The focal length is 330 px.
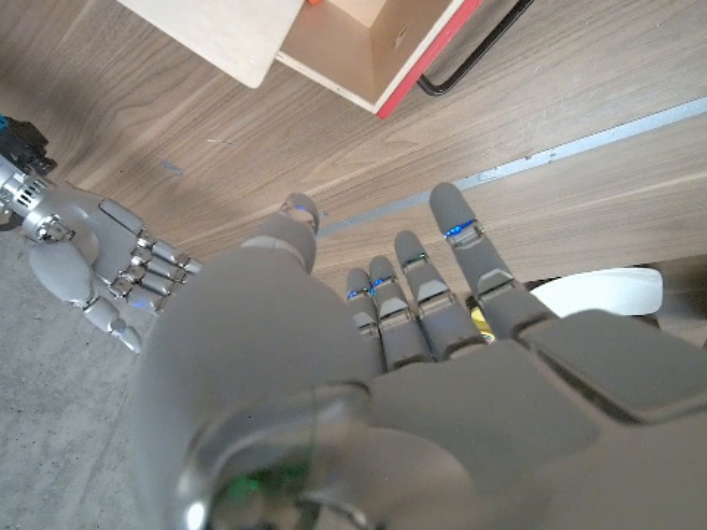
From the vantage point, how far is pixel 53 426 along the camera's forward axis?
604mm

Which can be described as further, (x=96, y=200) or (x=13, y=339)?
(x=13, y=339)

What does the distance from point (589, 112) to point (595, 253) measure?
10.00 inches

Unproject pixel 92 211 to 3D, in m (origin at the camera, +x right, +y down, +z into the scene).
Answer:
(-0.265, -0.050, 0.310)

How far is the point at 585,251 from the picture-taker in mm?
531

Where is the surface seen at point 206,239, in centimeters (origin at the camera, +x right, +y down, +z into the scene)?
(-27.2, -4.3, 58.2)

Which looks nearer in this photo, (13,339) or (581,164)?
(581,164)

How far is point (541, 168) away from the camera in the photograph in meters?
0.415

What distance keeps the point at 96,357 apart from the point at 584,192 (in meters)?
0.956

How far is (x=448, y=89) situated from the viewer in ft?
1.106

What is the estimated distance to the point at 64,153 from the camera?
0.442m

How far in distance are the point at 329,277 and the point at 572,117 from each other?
430mm

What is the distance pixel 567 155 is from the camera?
1.306 feet

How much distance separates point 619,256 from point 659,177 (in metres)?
0.154

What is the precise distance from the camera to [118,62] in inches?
13.26

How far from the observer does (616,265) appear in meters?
0.556

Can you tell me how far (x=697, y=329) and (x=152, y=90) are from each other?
1104 mm

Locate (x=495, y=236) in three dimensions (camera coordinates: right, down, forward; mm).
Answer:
(211, -38, 519)

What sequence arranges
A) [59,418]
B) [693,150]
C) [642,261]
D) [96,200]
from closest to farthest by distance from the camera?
[96,200]
[693,150]
[642,261]
[59,418]

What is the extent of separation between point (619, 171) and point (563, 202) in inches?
2.36

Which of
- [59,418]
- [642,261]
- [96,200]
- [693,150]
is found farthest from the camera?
[59,418]

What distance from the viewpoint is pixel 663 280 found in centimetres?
65.1

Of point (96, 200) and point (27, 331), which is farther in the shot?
point (27, 331)
